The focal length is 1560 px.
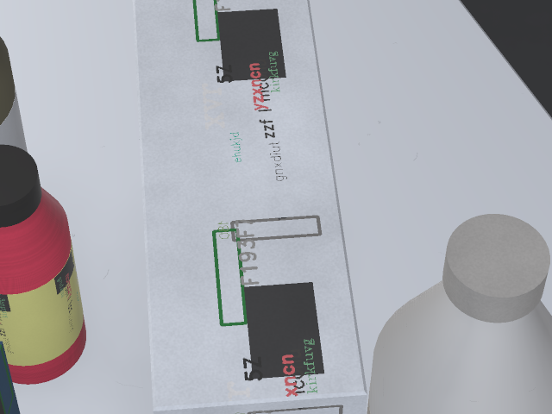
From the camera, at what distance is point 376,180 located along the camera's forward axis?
732mm

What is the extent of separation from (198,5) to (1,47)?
0.420ft

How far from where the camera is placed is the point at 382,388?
0.493 metres

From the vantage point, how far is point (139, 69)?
0.494m

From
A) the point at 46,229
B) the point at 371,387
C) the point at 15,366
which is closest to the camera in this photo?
the point at 371,387

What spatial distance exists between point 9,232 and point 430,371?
0.633 ft

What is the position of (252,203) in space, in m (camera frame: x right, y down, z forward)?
(-0.007, -0.001, 0.461)

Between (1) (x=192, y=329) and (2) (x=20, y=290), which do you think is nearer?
(1) (x=192, y=329)

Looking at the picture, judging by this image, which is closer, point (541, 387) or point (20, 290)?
point (541, 387)

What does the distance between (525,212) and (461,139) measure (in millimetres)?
51

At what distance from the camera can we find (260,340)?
0.432 meters

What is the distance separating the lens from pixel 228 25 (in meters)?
0.506

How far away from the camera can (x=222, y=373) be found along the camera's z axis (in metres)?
0.425

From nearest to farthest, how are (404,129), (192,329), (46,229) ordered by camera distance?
(192,329)
(46,229)
(404,129)

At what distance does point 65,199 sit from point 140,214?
0.119 ft

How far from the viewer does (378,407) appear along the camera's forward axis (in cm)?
50.0

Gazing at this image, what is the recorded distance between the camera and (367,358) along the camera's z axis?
2.205ft

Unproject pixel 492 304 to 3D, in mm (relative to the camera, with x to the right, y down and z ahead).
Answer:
(62, 28, 446)

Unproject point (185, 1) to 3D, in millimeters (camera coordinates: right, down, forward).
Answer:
(-30, -67, 512)

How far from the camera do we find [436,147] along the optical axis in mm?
745

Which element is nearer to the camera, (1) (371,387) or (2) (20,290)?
(1) (371,387)

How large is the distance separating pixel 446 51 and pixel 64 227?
25.5cm

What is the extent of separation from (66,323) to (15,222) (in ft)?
0.231
